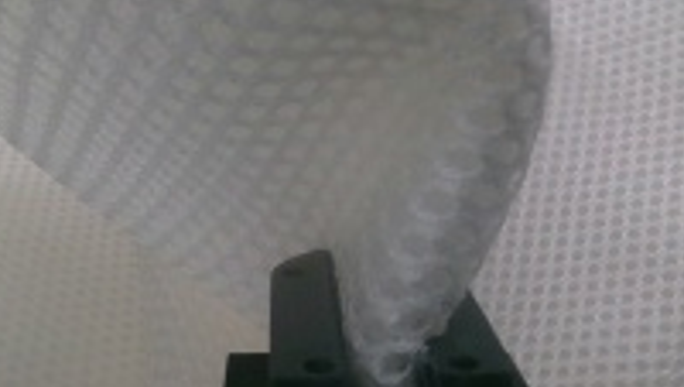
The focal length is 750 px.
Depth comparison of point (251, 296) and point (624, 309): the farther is point (624, 309).
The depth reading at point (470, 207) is 8.5 cm.
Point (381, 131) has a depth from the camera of 9.0 cm.
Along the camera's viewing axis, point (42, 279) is 17.3 cm out.
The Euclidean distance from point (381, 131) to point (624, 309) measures 8.8 cm.
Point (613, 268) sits 16.1 cm from the camera.
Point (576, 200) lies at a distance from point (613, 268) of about 1.8 cm.
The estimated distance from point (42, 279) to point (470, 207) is 12.4 cm.
